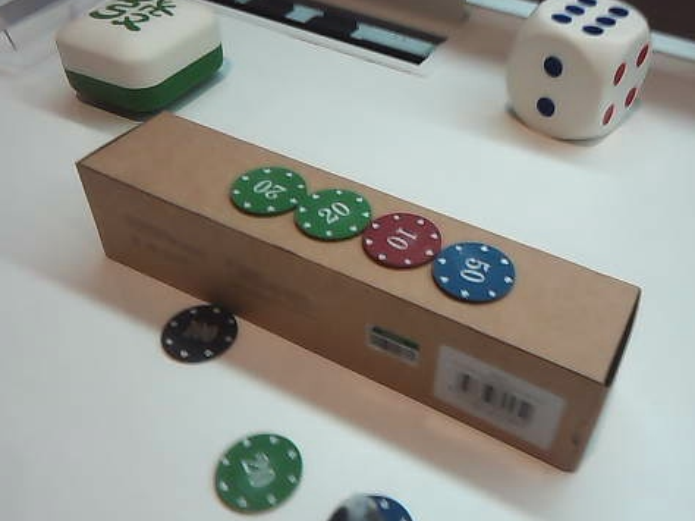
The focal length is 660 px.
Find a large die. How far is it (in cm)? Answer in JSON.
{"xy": [578, 62], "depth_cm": 46.2}
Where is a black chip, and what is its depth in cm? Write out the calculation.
Location: (200, 333)
Edge pixels: (162, 333), (235, 333)
Apparent size = 235 − 162 = 73 px
Real size ≈ 3.8 cm
Distance from the camera = focal length × real size ÷ apparent size = 660 × 3.8 ÷ 73 = 34.4 cm
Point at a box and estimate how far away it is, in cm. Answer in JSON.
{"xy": [519, 366], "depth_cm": 28.4}
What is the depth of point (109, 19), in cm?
48.0
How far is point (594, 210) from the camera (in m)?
0.452
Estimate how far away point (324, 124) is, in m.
0.509
